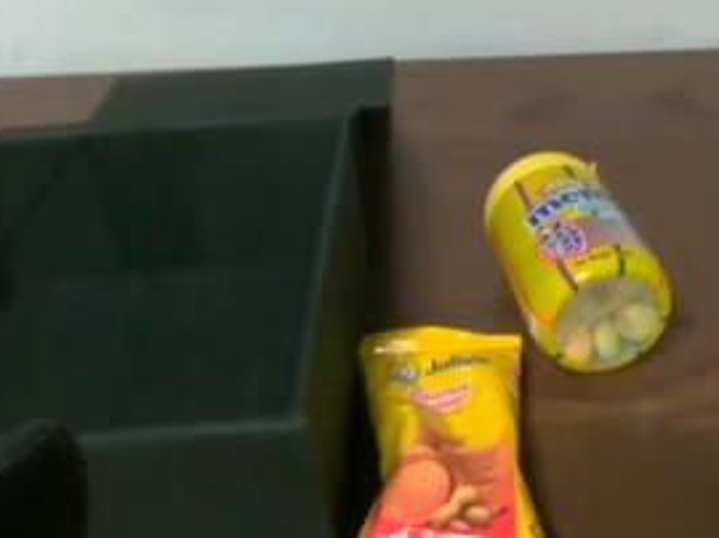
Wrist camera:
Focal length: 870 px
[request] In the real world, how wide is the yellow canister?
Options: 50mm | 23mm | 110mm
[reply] 50mm
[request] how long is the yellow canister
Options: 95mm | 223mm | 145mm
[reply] 95mm
